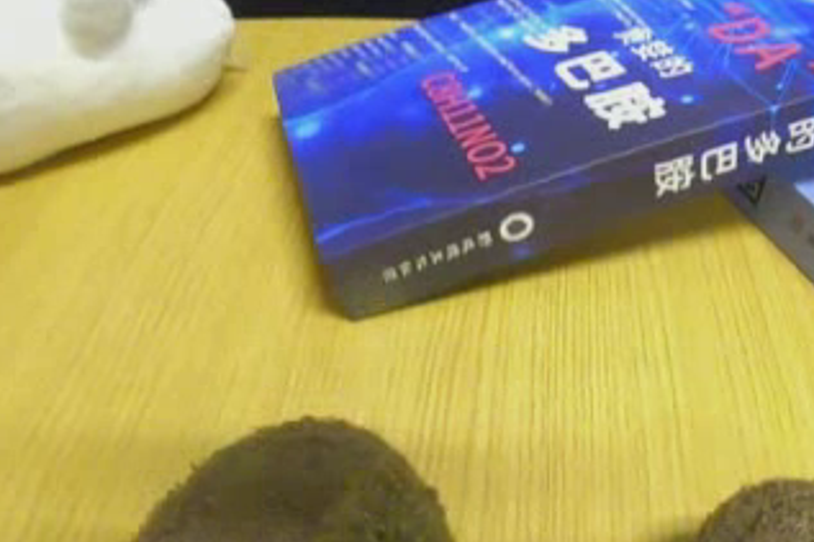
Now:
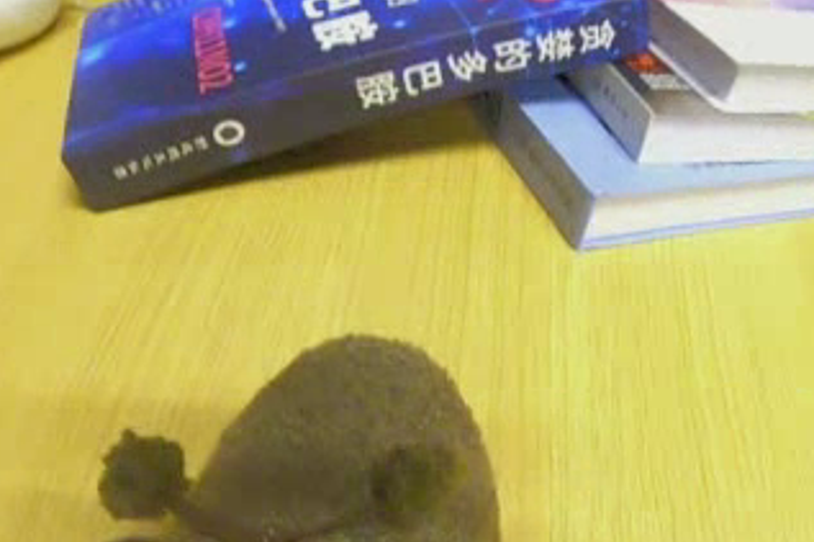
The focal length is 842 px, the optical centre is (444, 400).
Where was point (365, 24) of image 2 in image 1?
[647, 98]
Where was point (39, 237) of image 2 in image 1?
[289, 353]
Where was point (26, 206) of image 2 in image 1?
[260, 314]
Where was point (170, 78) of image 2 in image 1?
[431, 160]
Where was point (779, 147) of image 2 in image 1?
out of view
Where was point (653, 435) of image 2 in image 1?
out of view
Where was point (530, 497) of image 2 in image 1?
out of view
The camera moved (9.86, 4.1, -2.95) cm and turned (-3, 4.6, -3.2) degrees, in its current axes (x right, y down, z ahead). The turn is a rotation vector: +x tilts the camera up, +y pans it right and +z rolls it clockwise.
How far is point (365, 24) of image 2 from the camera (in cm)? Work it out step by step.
Same point in image 1: (647, 98)
Lens distortion: too large to triangulate
Depth by eye ≈ 33.9 cm
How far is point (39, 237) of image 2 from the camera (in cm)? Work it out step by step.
Same point in image 1: (289, 353)
Lens distortion: too large to triangulate
Depth by eye ≈ 34.1 cm
